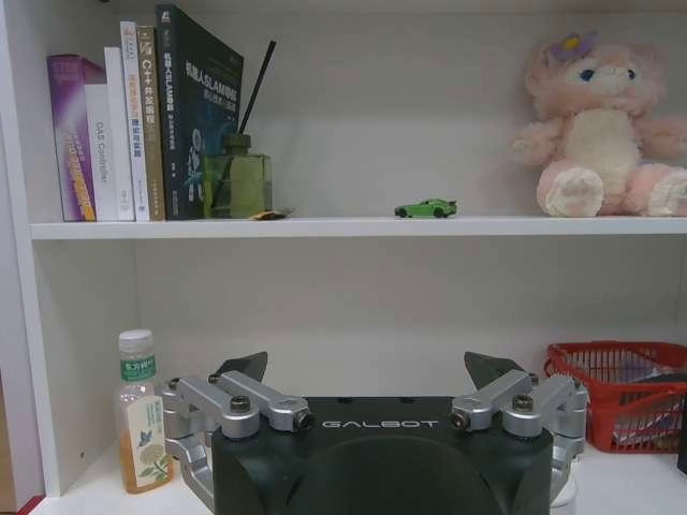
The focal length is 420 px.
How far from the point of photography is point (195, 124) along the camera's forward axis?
559 millimetres

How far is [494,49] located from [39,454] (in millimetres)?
874

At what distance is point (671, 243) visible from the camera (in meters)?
0.731

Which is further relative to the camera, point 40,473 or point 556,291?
point 556,291

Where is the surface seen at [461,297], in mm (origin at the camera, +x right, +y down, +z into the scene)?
(203, 61, 741)

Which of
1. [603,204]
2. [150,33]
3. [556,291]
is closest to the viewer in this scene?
[150,33]

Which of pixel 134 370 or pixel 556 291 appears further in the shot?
pixel 556 291

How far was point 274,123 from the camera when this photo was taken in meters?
0.697

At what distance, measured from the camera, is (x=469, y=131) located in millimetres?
702

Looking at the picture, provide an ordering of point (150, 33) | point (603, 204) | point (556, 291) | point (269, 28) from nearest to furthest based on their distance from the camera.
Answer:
1. point (150, 33)
2. point (603, 204)
3. point (269, 28)
4. point (556, 291)

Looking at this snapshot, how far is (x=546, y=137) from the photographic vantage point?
23.68 inches

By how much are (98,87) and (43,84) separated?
0.061 meters

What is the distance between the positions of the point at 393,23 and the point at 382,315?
0.484 meters

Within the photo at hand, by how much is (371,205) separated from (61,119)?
1.481ft

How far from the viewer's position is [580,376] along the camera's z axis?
61.7cm

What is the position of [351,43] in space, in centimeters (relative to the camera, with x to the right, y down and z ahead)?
(1.0, -35.5, 67.8)

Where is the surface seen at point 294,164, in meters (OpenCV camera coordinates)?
(-0.085, -0.165, 0.707)

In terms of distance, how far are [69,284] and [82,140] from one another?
187 millimetres

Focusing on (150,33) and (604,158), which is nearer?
(150,33)

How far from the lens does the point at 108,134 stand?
1.714ft

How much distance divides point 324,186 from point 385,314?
247mm

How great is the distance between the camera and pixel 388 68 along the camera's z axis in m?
0.685

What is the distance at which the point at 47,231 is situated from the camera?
482 mm
